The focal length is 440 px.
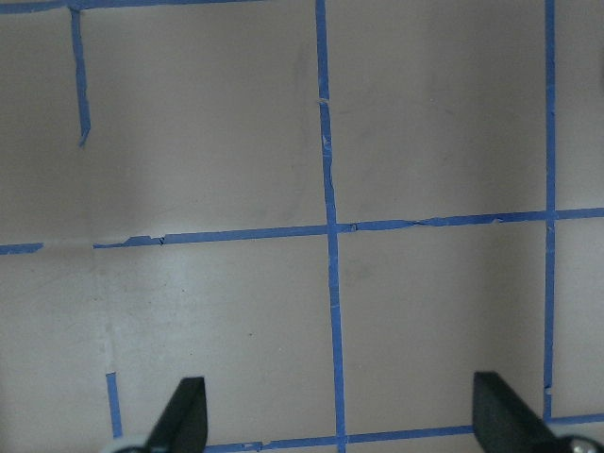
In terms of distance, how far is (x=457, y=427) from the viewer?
0.499 meters

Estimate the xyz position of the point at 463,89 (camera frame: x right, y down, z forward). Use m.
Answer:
(0.166, -0.142, 0.455)

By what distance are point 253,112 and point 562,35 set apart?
1.082 feet

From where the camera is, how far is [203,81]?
1.454 feet

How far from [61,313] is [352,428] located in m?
0.341

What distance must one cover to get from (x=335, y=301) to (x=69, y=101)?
0.342 meters

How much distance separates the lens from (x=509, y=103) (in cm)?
45.8

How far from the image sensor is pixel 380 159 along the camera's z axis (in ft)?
1.510

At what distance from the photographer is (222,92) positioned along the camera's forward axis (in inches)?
17.54

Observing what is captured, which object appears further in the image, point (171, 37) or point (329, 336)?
point (329, 336)

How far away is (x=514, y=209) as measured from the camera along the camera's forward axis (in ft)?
1.549

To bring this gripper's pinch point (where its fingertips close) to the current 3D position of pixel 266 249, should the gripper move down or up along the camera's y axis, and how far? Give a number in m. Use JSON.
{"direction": "up", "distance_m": 0.033}

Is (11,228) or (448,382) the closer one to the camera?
(11,228)

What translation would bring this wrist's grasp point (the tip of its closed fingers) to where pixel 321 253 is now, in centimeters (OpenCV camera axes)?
(0.7, -2.9, 30.9)

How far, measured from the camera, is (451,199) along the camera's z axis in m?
0.468

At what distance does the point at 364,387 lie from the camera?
489 millimetres

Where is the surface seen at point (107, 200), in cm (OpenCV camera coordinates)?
(-20.3, -2.7, 45.3)

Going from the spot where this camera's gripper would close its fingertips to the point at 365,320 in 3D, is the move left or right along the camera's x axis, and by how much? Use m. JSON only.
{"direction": "right", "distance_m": 0.056}

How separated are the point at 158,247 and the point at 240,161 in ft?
0.410

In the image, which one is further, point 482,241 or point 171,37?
point 482,241

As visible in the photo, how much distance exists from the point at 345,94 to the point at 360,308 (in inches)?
8.92

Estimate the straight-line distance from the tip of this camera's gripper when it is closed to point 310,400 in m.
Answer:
0.355

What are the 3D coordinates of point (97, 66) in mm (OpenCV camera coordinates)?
(-206, -160, 437)

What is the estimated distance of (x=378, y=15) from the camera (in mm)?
443

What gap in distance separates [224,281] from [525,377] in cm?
35.4
